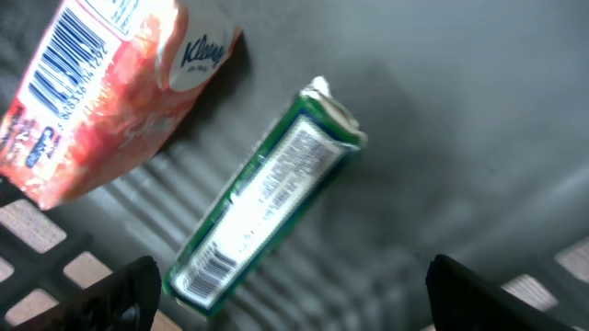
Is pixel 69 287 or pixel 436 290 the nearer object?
pixel 436 290

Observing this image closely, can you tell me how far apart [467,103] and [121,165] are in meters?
0.129

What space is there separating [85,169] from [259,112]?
0.065m

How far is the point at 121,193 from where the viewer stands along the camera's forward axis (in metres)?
0.145

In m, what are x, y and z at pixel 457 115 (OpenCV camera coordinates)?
(0.063, -0.020, 0.116)

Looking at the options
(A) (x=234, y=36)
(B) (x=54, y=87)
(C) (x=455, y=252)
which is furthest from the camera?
(C) (x=455, y=252)

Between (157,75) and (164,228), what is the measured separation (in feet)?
0.308

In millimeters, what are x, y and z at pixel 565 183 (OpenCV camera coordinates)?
(106, 7, 116)

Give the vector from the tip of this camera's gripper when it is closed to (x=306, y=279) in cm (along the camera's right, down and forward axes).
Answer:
(0.7, 2.2, 5.2)

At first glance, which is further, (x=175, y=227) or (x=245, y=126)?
(x=175, y=227)

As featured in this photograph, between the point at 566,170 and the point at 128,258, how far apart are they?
19.7 centimetres

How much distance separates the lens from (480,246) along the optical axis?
0.429 feet

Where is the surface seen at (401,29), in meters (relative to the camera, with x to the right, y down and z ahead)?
(0.039, -0.050, 0.109)

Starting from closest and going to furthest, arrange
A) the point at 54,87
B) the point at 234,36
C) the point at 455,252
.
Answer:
the point at 54,87, the point at 234,36, the point at 455,252

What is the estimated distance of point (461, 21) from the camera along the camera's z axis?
0.348 feet

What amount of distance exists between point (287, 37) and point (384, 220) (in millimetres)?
87

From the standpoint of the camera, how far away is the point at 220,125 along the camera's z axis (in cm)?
12.9

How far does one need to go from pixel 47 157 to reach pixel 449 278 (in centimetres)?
11.7

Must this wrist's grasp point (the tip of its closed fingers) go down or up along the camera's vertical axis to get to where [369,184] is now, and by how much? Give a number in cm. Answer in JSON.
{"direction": "up", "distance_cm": 2.6}

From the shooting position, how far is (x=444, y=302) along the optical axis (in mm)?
85

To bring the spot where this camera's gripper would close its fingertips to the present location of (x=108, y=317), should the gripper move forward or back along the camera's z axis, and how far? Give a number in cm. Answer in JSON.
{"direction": "back", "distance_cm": 2.5}

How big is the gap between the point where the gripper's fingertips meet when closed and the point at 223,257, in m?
0.028

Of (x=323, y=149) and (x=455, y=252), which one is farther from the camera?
(x=455, y=252)

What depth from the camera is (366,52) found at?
113 millimetres

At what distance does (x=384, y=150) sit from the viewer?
0.124 meters

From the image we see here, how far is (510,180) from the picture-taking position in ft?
0.396

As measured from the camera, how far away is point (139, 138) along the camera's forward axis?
0.098 metres
